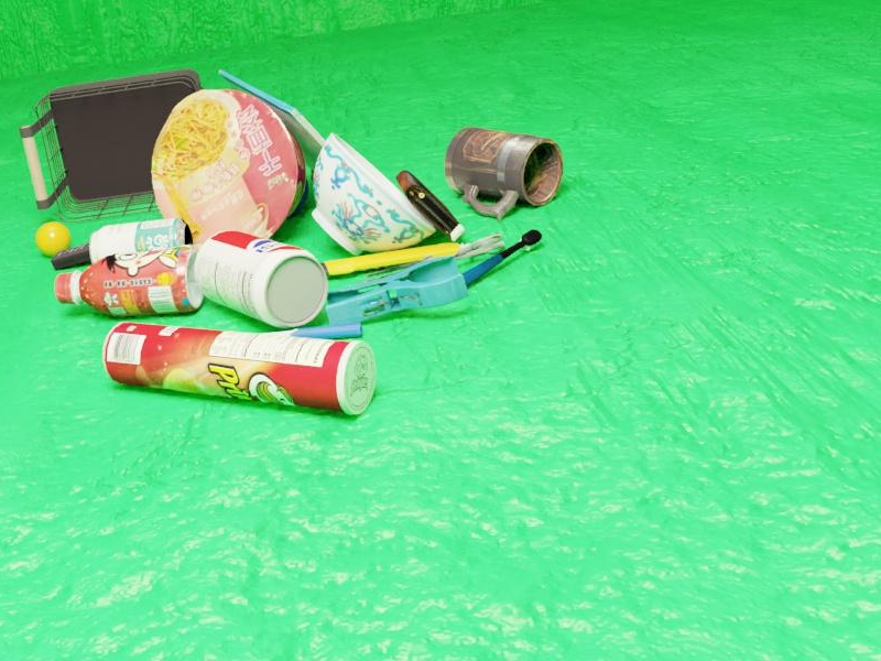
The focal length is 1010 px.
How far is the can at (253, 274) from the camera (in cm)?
89.9
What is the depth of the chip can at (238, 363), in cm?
76.2
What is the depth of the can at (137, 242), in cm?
107.3
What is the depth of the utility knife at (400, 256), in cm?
98.9
